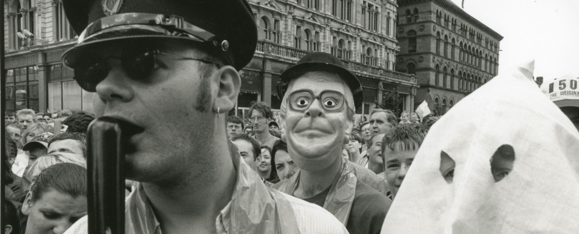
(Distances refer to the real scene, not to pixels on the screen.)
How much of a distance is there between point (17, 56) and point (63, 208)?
21.1 m

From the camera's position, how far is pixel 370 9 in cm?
3319

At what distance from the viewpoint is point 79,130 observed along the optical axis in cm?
371

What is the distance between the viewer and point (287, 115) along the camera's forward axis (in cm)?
237

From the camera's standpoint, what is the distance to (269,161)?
4.84 m

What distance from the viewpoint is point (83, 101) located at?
15883 millimetres

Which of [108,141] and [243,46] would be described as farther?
[243,46]

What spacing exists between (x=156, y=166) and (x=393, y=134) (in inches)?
77.5

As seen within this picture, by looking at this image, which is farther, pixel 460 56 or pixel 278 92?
pixel 460 56

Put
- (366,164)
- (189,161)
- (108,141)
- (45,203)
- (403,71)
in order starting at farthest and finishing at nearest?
(403,71) > (366,164) > (45,203) > (189,161) > (108,141)

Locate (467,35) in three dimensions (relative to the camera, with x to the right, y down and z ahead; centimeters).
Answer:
(2039, -938, 5103)

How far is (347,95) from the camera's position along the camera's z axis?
7.91ft

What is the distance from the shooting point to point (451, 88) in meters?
48.8

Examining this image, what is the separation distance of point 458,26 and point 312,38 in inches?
1116

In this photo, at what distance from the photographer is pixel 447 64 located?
4731cm

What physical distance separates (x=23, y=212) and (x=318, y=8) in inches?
1027

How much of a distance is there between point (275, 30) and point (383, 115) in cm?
1855

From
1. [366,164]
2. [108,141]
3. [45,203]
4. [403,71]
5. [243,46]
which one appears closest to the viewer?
[108,141]

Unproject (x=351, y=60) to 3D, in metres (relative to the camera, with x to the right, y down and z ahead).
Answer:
(4.12, -3.76, 29.67)

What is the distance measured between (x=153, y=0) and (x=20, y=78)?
22.4 metres

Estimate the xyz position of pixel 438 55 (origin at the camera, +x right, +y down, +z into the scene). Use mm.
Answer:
(15084, -6205, 45125)

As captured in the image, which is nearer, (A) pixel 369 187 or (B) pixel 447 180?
(B) pixel 447 180

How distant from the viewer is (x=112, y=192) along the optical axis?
1011 millimetres
